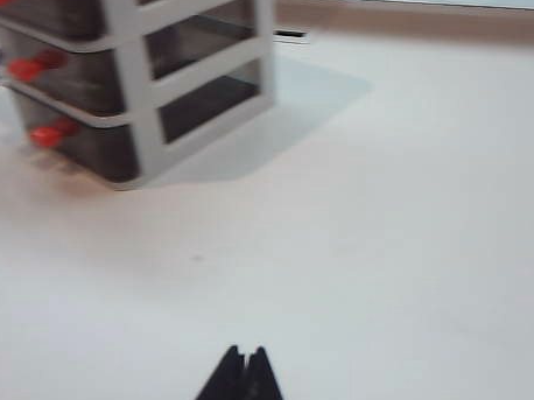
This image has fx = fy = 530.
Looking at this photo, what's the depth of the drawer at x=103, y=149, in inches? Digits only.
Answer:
13.7
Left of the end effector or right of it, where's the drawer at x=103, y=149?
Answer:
left
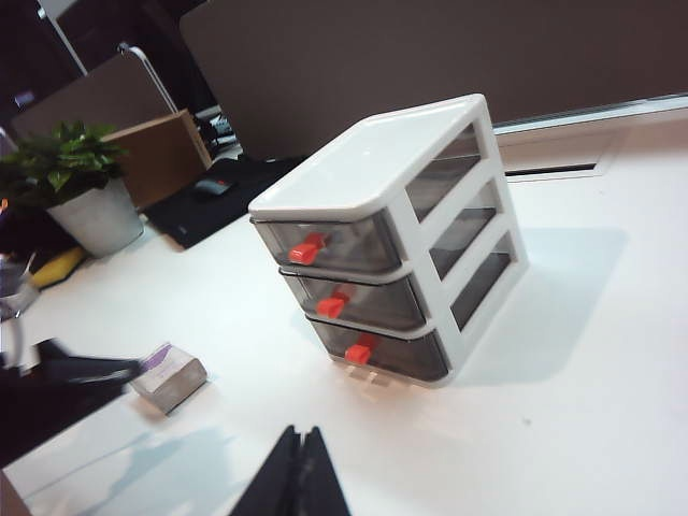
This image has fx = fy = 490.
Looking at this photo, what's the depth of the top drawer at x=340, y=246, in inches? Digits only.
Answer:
13.0
